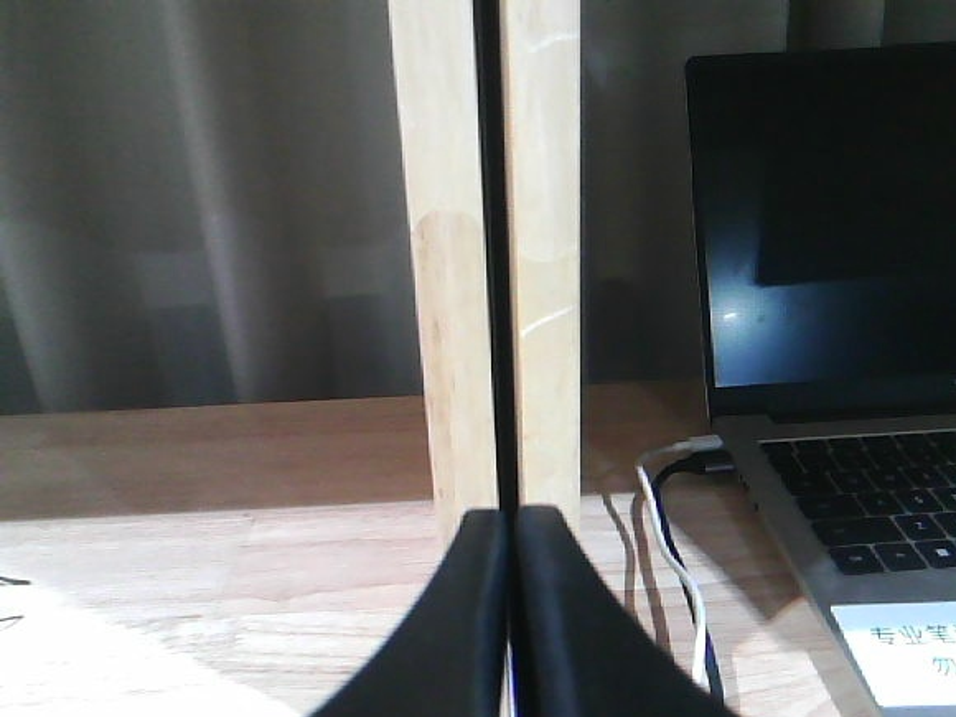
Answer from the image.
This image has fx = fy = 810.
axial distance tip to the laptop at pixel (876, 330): 33.3 cm
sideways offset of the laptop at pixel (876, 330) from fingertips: right: 21.3 cm
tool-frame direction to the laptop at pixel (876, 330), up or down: down
